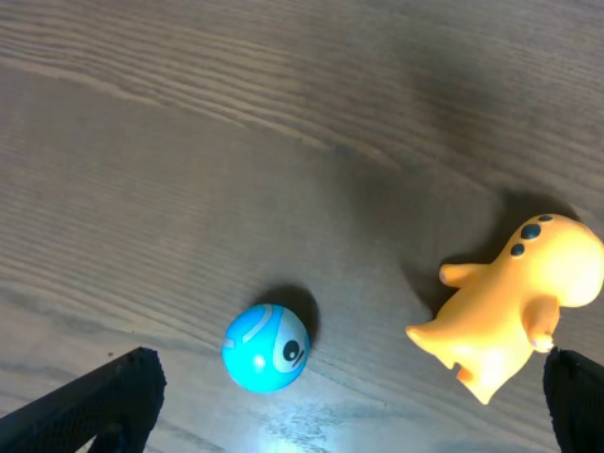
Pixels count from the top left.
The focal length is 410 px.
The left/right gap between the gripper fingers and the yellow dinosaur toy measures 3.7 inches right.
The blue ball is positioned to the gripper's left.
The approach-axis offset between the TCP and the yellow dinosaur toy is 5.3 inches.
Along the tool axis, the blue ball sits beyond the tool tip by 5.1 inches.
